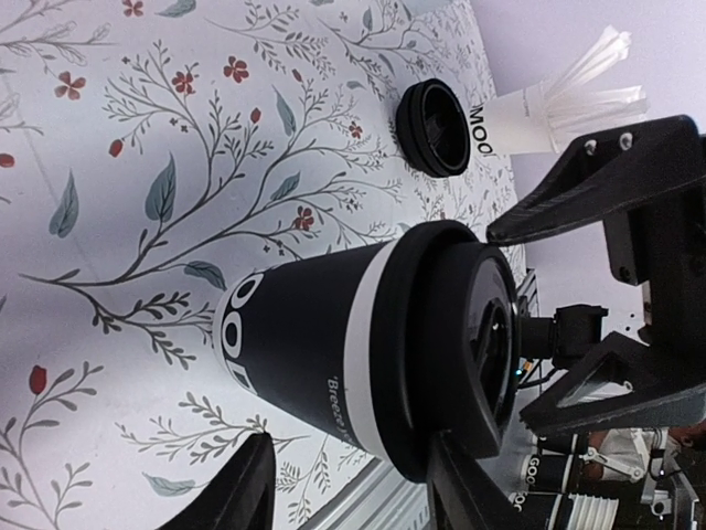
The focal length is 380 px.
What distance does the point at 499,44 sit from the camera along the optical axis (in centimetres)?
59.8

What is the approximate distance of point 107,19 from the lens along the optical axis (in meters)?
0.126

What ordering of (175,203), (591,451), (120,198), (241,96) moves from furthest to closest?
(591,451), (241,96), (175,203), (120,198)

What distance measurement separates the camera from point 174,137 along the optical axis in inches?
6.23

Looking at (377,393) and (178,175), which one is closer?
(377,393)

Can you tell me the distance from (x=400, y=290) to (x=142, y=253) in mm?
115

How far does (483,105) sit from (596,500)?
746 millimetres

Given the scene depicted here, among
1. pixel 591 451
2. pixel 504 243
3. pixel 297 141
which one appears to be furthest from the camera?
pixel 591 451

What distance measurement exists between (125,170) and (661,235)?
230 mm

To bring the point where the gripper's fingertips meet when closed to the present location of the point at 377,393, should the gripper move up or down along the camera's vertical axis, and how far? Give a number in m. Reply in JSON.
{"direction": "up", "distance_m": 0.019}

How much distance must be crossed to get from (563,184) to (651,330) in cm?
9.0

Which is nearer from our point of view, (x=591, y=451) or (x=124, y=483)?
(x=124, y=483)

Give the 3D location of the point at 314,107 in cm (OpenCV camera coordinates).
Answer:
(-2.3, -9.9, 23.3)

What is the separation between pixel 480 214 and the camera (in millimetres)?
452

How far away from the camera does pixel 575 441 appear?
0.620m

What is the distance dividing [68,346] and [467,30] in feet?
2.082

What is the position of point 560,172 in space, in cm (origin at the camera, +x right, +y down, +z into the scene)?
(8.4, -3.5, 13.1)

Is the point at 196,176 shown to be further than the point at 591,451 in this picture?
No

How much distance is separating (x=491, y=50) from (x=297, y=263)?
683 mm

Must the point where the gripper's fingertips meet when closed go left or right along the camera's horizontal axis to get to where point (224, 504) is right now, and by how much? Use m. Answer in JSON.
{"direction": "left", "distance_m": 0.024}

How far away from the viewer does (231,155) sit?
183 mm

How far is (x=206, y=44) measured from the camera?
17.0cm

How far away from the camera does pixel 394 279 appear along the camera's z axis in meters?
0.096

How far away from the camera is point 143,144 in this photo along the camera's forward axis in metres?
0.146

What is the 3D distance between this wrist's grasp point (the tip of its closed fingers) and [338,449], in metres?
0.157

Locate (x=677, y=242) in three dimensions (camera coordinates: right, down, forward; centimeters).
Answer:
(13.1, -0.7, 11.1)

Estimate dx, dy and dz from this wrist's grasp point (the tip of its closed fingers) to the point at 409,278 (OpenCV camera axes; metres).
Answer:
(0.015, -0.047, 0.002)
